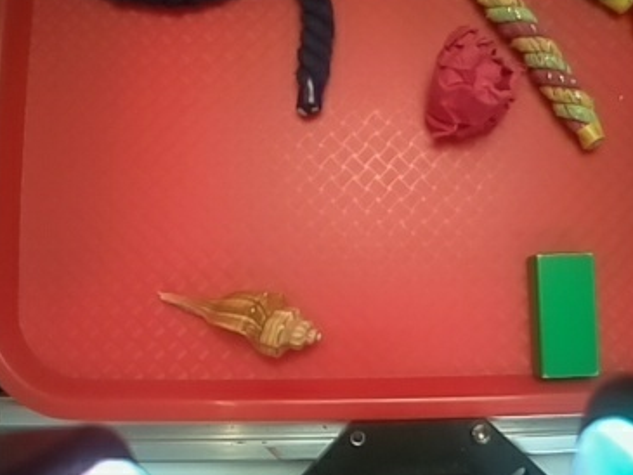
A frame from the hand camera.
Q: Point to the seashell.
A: (247, 321)
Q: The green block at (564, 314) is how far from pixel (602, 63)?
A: Approximately 140 millimetres
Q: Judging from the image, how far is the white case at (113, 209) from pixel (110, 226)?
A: I can't see the white case here.
